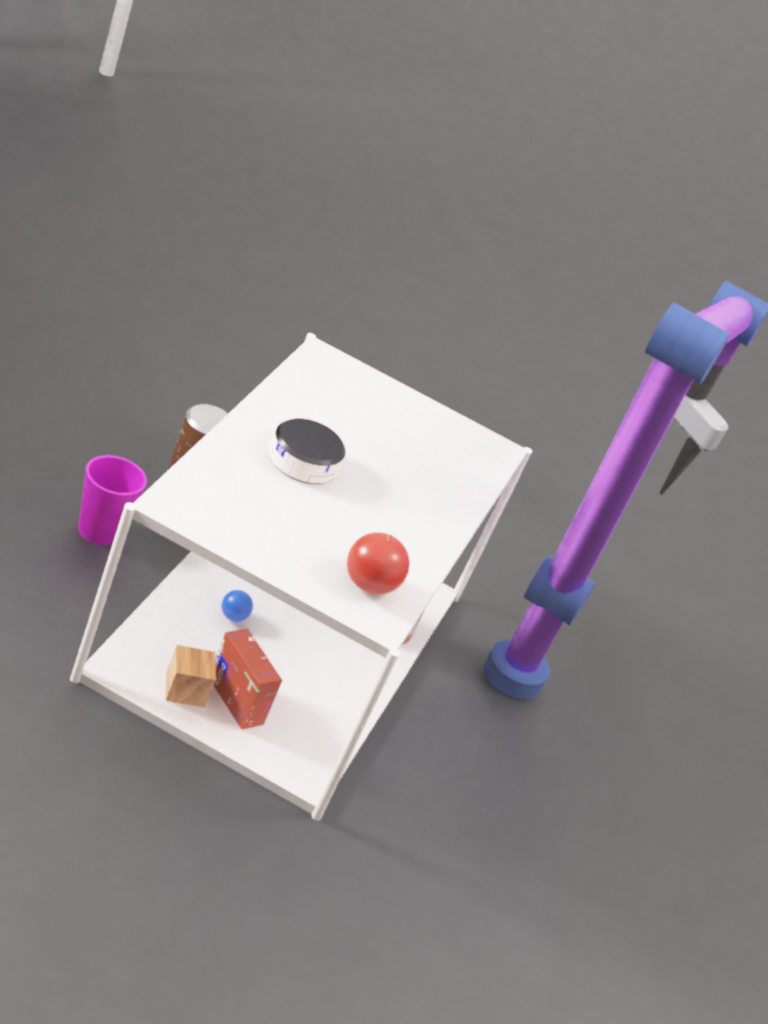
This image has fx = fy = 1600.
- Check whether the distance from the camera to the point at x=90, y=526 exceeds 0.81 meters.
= Yes
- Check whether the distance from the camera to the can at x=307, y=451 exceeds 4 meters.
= No
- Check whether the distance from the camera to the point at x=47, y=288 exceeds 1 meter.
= Yes
